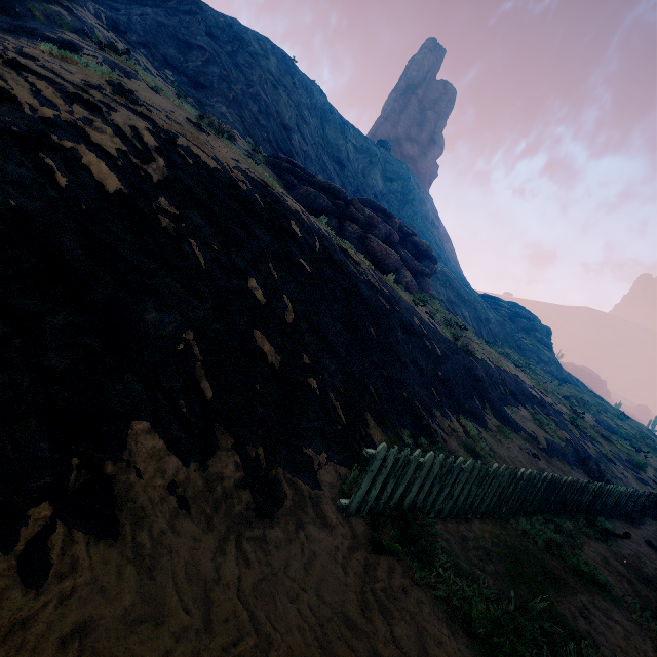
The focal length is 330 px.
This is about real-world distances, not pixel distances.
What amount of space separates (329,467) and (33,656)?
3196mm

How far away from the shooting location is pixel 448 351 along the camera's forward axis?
13.9 metres

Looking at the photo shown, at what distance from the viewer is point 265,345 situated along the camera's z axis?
5.00m

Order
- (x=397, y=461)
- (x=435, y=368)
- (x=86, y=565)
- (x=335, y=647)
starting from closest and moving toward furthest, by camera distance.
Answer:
(x=86, y=565)
(x=335, y=647)
(x=397, y=461)
(x=435, y=368)

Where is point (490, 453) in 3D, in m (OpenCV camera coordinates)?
(4.96, 3.82, 10.07)

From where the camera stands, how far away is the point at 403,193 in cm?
5812

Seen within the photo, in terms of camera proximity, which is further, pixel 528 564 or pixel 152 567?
pixel 528 564

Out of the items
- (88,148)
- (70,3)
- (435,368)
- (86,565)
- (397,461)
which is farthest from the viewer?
(70,3)

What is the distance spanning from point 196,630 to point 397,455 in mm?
2777

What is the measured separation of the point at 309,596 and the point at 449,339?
13.7 meters

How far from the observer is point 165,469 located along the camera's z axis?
285 centimetres

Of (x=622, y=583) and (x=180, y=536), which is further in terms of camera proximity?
(x=622, y=583)

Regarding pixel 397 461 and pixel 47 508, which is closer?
pixel 47 508

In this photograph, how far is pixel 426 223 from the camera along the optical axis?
6150cm

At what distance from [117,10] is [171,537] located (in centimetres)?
3536

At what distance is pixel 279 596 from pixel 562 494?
7.34 m

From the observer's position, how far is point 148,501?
2592mm

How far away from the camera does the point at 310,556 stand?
3178 mm

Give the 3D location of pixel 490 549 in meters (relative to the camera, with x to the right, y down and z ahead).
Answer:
(2.39, 3.28, 4.86)

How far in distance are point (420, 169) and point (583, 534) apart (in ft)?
256

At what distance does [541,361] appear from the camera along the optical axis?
4003 centimetres

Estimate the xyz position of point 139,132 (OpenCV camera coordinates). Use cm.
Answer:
(-340, -351, 589)

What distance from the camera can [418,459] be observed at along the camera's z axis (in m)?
4.36
